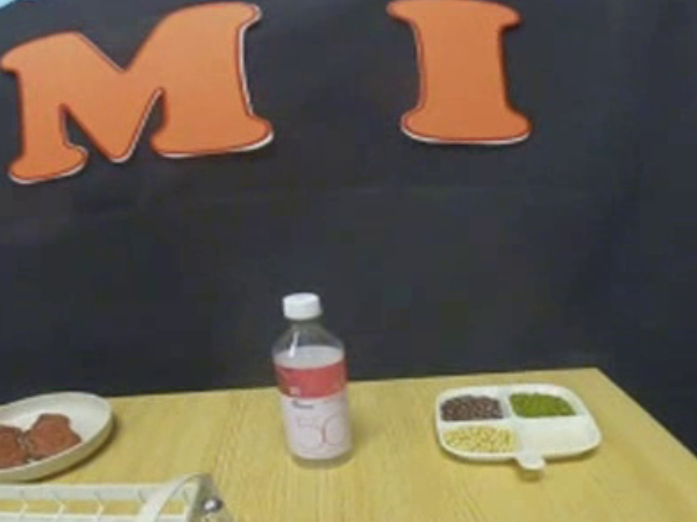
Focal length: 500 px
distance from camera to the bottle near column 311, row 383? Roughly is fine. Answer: 44 cm.
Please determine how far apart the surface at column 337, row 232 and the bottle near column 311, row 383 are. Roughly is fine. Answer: 28 cm.
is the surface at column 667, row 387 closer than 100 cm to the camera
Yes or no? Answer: Yes.
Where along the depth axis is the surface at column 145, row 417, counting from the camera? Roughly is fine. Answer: 57 cm.
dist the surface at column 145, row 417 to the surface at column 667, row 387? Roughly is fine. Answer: 88 cm.
